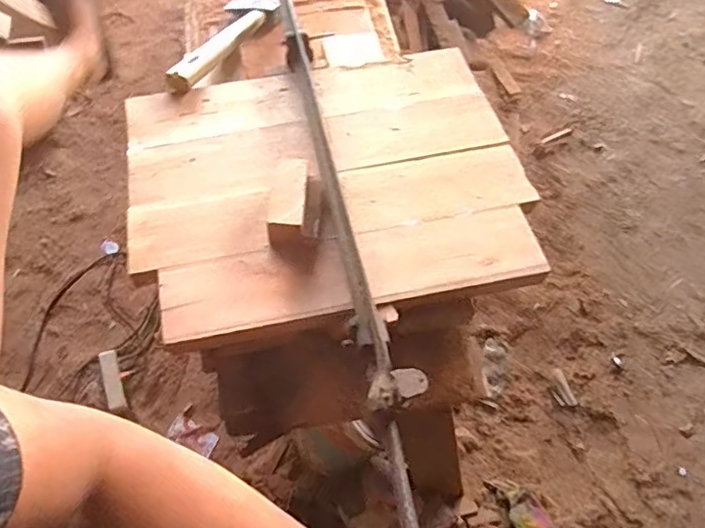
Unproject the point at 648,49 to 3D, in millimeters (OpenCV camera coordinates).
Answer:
(1093, -803, 2055)

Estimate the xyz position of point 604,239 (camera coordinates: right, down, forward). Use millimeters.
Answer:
(790, -80, 1765)

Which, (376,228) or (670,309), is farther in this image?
(670,309)

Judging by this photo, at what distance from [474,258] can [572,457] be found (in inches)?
40.48

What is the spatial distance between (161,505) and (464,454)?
1.306 m

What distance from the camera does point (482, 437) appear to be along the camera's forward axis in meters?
1.538

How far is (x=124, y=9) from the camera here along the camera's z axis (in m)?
1.955

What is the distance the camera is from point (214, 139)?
814mm

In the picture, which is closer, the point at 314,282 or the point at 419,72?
the point at 314,282

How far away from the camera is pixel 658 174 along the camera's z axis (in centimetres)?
187.6

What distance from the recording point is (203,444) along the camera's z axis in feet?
4.518

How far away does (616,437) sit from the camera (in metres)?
1.532

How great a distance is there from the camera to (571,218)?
1799 mm

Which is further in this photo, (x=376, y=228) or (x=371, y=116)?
(x=371, y=116)

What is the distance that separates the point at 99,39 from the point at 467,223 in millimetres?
691

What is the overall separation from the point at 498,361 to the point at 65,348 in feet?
4.140

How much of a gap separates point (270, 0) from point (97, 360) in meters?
1.057

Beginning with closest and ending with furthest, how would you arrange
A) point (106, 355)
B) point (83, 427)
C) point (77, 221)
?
point (83, 427) → point (106, 355) → point (77, 221)

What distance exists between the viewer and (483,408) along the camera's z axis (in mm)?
1577

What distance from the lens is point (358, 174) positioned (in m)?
0.788

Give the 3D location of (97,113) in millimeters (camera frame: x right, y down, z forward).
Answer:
(-899, -530, 1796)

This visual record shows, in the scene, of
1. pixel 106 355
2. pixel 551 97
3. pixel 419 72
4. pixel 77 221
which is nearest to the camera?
pixel 419 72

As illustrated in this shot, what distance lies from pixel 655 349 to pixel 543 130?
2.693 feet
